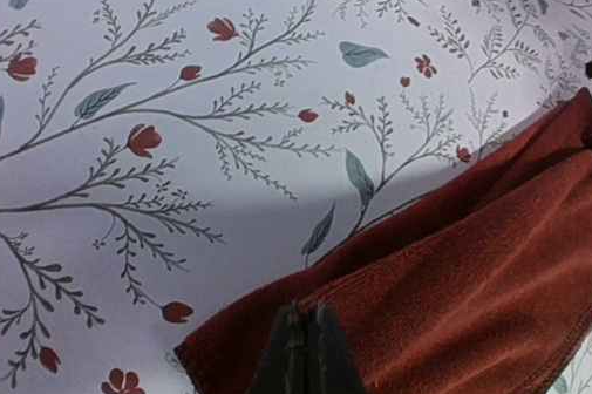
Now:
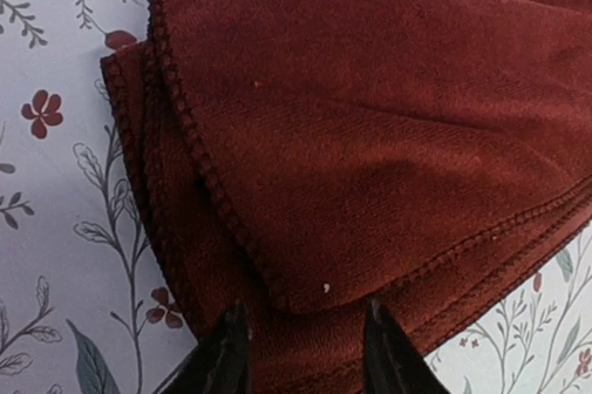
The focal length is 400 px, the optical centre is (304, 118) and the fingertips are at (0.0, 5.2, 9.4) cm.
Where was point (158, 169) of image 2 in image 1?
out of view
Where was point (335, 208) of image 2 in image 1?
out of view
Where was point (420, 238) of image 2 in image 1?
out of view
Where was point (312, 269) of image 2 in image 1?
out of view
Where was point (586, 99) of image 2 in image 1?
[579, 239]
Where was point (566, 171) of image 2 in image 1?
[562, 324]
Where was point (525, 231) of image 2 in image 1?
[531, 385]
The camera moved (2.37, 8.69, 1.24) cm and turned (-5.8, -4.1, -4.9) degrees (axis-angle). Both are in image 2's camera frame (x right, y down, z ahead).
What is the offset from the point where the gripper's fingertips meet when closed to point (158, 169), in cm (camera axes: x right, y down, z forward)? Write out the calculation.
Match in image 1: out of view, so can't triangulate
Estimated depth ~ 11.6 cm
Right of the camera ~ -4.5 cm
Down from the camera ~ 1.6 cm
Offset = (right, down, depth) - fingertips = (-4.5, 1.6, 11.6) - (0.0, 5.2, 9.4) = (-4.5, -3.6, 2.2) cm
Between the fingers? no
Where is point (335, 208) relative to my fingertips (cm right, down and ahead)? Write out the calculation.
Match in image 1: out of view, so can't triangulate
Estimated depth ~ 12.3 cm
Right of the camera = (x - centre x) * depth / focal length = (335 - 304) * 12.3 / 400 = 1.0 cm
Down from the camera = (y - centre y) * depth / focal length = (208 - 118) * 12.3 / 400 = 2.8 cm
Offset = (right, down, depth) - fingertips = (1.0, 2.8, 12.3) - (0.0, 5.2, 9.4) = (1.0, -2.4, 2.9) cm
Between the fingers? no
